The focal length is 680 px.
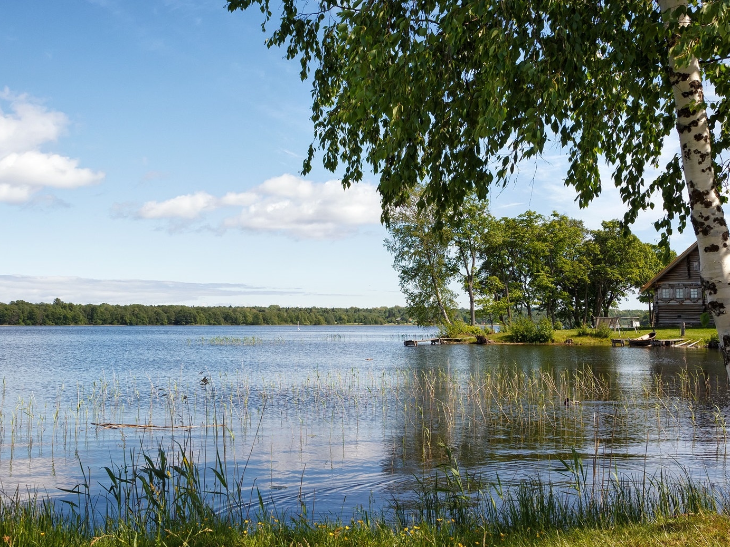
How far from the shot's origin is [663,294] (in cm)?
5754

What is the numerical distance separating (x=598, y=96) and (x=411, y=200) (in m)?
50.9

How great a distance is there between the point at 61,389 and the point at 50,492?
1568cm

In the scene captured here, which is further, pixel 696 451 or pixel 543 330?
pixel 543 330

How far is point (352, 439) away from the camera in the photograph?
15080mm

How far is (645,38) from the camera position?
6.53 meters

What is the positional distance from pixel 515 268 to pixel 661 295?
15.5 meters

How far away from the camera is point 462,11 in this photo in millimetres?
5279

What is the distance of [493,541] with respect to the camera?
6216 mm

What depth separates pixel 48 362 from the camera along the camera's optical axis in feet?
134

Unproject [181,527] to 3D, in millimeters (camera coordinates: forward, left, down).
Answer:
(6848, 1863, 2588)

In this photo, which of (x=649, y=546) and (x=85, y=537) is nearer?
(x=649, y=546)

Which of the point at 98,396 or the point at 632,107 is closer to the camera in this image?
the point at 632,107

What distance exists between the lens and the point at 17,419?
17.6m

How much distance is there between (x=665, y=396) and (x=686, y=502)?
1422cm

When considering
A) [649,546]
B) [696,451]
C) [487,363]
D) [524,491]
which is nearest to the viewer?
[649,546]

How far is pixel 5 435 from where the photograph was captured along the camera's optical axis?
15391 mm

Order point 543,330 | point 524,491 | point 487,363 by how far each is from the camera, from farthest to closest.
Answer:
point 543,330
point 487,363
point 524,491

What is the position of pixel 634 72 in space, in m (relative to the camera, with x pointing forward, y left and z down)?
(7.33, -2.90, -2.17)

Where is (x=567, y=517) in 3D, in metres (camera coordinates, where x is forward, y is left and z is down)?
(7.27, -2.17, 2.62)

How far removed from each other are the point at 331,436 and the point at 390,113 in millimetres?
10544

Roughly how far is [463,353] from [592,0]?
1505 inches

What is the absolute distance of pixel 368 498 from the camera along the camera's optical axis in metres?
10.0
